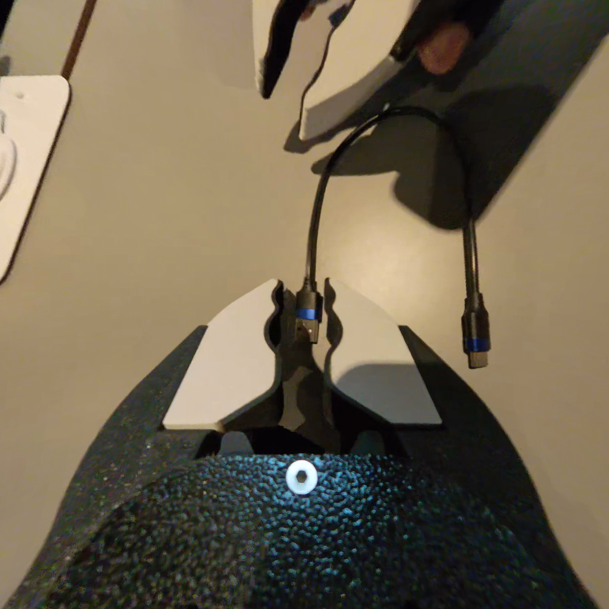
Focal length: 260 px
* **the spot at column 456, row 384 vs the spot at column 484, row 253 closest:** the spot at column 456, row 384
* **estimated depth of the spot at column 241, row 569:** 3.9 cm
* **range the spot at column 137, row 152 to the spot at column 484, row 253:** 26.5 cm
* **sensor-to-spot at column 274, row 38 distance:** 11.2 cm
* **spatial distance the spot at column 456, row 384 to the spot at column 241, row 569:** 6.6 cm
